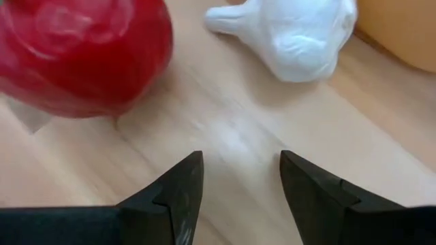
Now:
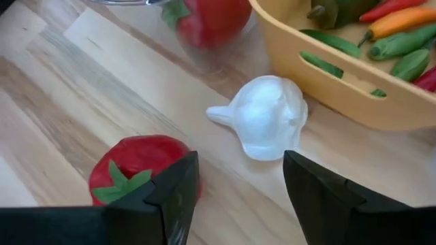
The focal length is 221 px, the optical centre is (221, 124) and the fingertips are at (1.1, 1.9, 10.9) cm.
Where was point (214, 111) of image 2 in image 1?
[221, 12]
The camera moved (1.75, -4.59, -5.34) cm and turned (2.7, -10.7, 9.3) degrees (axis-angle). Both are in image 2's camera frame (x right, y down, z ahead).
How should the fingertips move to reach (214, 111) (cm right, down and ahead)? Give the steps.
Match in image 1: (221, 12)
Lens distortion: small
With the camera's turn undone = (221, 12) rotated by (-2.7, 10.7, -9.3) degrees = (245, 22)
Shift in y = 22 - 111 = -89 px
Pixels from centre = 22 - 124 = -102 px
Depth = (focal length · move down - pixels from centre · move ahead) / shift = (221 · (-4.59) - (-102) · (-5.34)) / (-89) = (-1014.39 - 544.68) / (-89) = -1559.07 / (-89) = 17.5 cm
Right of the camera = (x - centre x) · depth / focal length = (214 - 221) · 17.5 / 221 = -0.6 cm
Down from the camera = (y - centre y) · depth / focal length = (111 - 124) · 17.5 / 221 = -1.0 cm
From the fingertips = (right, down, depth) - fingertips = (-0.6, -1.0, 17.5) - (1.1, 1.9, 10.9) = (-1.7, -2.9, 6.6) cm
Between the fingers? no
